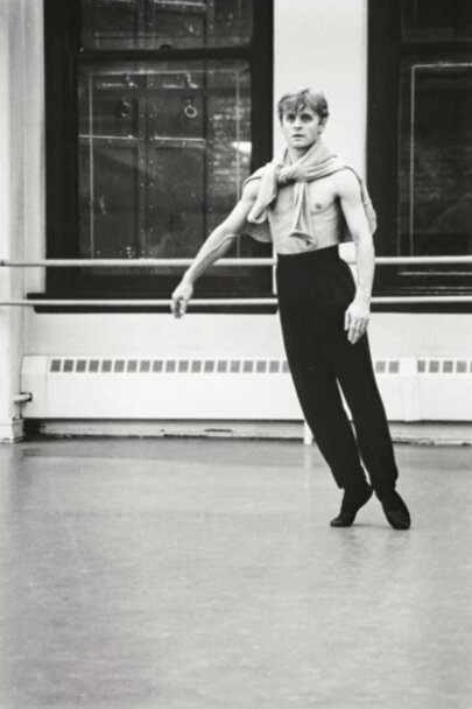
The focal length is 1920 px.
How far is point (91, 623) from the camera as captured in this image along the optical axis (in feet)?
19.1

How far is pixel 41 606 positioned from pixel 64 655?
0.83 meters

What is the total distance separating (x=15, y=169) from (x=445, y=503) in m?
4.32

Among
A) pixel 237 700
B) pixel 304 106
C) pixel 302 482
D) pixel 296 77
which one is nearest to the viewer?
pixel 237 700

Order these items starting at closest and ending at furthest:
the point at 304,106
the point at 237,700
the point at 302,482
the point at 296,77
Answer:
1. the point at 237,700
2. the point at 304,106
3. the point at 302,482
4. the point at 296,77

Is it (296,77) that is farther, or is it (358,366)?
(296,77)

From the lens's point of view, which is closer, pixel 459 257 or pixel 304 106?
pixel 304 106

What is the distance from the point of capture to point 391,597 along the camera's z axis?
6.25m

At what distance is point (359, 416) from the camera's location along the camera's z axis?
7.73 meters

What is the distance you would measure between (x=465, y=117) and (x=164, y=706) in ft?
25.1

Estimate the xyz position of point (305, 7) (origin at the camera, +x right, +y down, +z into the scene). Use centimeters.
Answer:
(43, -212, 1175)

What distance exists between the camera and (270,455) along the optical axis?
1095 centimetres

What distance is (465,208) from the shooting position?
1182 centimetres

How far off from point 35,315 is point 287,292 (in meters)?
4.78

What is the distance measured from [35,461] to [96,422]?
152cm

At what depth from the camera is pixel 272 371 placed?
11.8 metres

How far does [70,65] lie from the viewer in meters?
12.3

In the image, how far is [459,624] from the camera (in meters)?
5.77

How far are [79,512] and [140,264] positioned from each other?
3.08 meters

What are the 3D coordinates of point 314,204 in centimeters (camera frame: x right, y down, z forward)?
(31, -59, 759)

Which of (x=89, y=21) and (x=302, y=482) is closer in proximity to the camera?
(x=302, y=482)

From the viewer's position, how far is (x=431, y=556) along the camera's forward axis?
23.4 ft

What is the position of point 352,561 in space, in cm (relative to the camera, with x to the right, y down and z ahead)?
(43, 76, 702)
